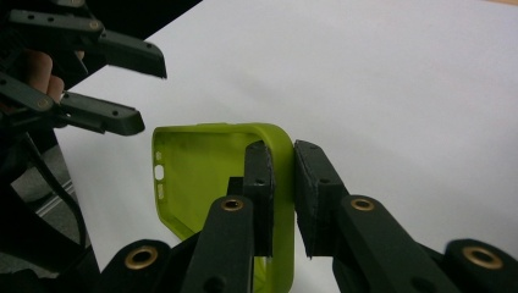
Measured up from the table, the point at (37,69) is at 14 cm.
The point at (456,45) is 0 cm above the table.
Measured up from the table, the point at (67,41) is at 16 cm.
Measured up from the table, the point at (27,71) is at 15 cm.
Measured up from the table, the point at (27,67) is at 15 cm.
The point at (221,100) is 0 cm above the table.
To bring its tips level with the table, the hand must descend 12 cm.
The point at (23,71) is 15 cm above the table.
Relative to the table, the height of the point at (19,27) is 17 cm.
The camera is 22 cm above the table.
